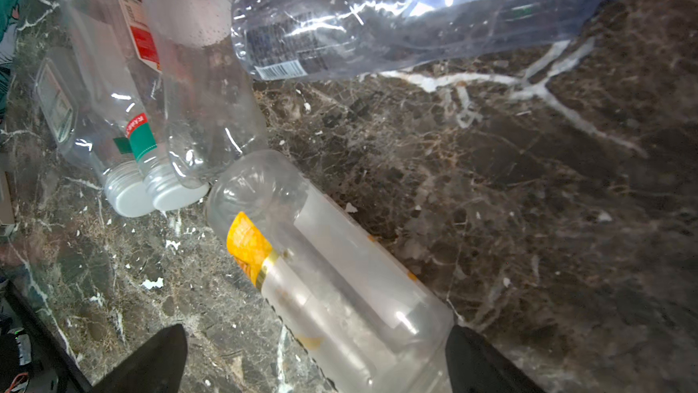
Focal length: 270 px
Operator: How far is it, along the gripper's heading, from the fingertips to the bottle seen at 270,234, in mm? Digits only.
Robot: 39
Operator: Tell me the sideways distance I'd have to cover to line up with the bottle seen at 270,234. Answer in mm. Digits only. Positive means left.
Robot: 18
